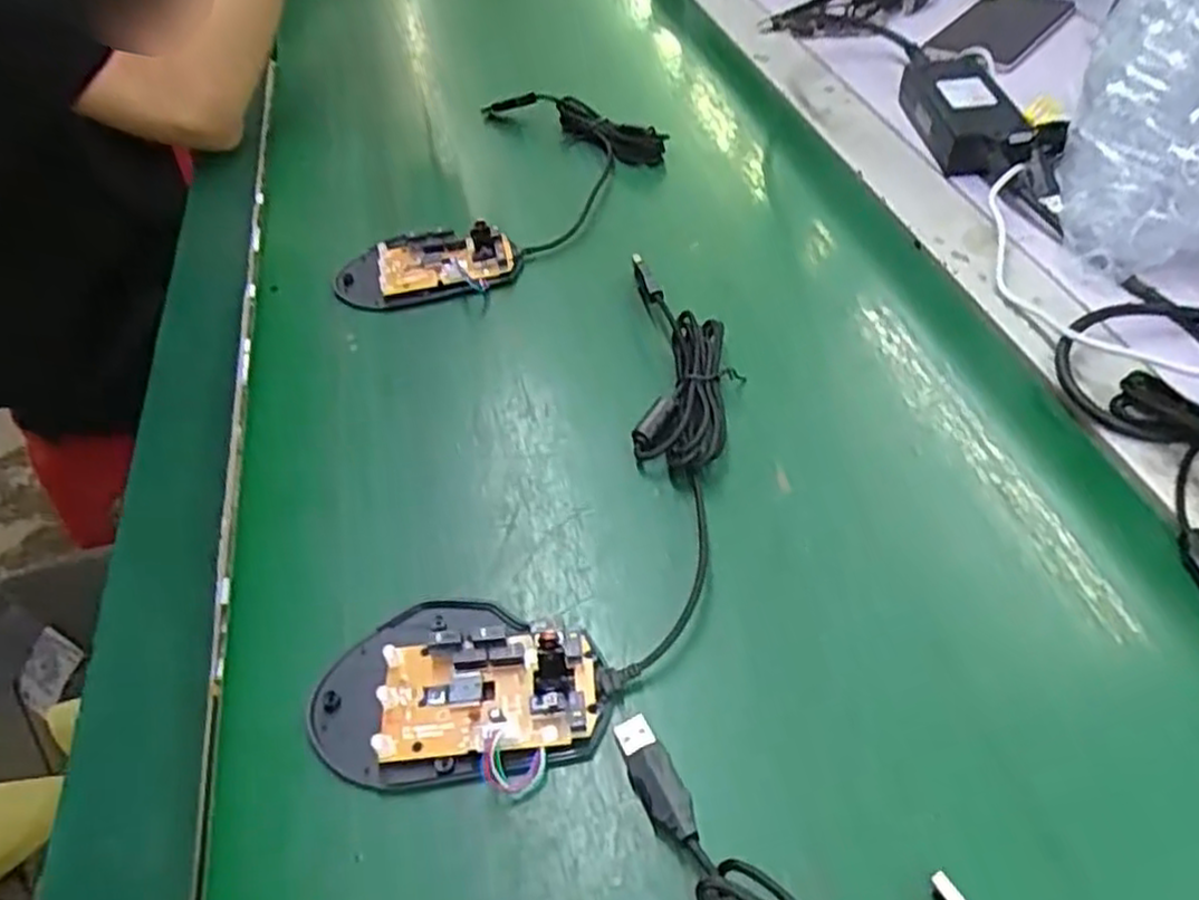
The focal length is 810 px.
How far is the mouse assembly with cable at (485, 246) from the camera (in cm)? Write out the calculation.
Endpoints: (355, 309), (596, 110)
True span ≈ 21.6 cm
Span in pixels = sqrt((596 - 355)^2 + (309 - 110)^2) = 313 px
Depth = focal length * true span / span in pixels = 810 * 21.6 / 313 = 55.9 cm
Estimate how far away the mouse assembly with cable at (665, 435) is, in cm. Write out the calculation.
Endpoints: (723, 325), (379, 792)
True span ≈ 25.9 cm
Span in pixels = sqrt((723 - 379)^2 + (792 - 325)^2) = 580 px
Depth = focal length * true span / span in pixels = 810 * 25.9 / 580 = 36.2 cm
